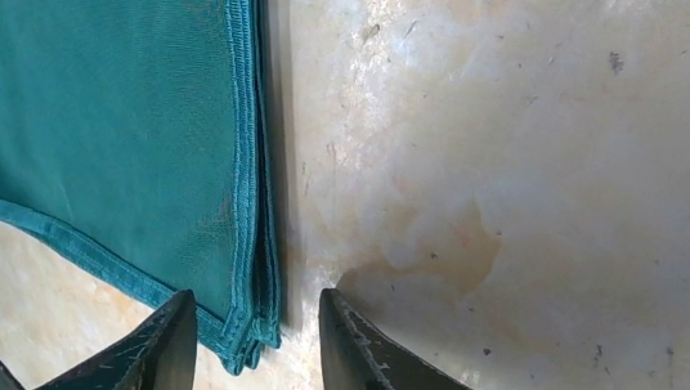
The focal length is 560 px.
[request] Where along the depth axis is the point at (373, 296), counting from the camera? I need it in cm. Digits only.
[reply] 14.1
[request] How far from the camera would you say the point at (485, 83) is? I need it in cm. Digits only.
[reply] 10.8
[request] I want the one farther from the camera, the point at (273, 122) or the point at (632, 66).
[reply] point at (273, 122)
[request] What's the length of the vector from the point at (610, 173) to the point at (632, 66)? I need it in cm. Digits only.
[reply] 1.8
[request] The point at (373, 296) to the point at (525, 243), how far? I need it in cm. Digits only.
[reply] 4.2
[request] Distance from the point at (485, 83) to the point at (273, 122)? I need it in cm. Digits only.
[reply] 5.5
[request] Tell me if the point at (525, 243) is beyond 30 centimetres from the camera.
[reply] no
